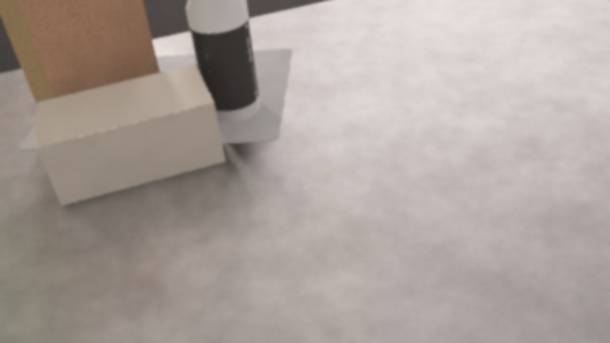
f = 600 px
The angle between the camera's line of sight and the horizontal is 37°.
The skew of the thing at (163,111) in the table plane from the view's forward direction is 73°.
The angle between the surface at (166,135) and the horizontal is 90°.
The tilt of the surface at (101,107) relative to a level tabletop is 0°.
